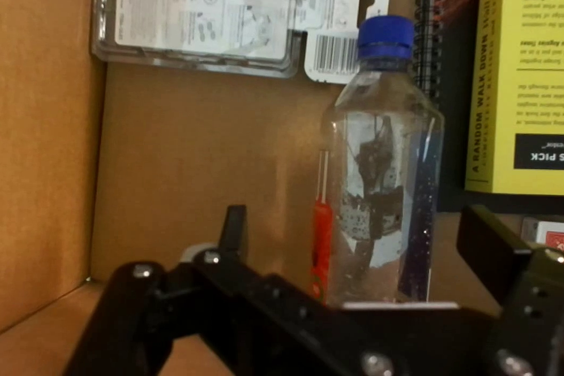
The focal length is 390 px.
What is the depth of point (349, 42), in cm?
23.6
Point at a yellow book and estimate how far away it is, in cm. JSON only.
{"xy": [545, 134], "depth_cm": 21.8}
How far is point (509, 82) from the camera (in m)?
0.22
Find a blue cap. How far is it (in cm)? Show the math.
Pixel: (386, 31)
Edge pixels: (358, 37), (413, 37)
Size in the image = 413 - 358 = 55 px
Real size ≈ 2.9 cm
Depth = focal length · real size / size in the image = 390 · 2.9 / 55 = 20.6 cm
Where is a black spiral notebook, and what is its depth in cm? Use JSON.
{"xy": [448, 7], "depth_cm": 24.5}
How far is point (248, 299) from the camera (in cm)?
9.0
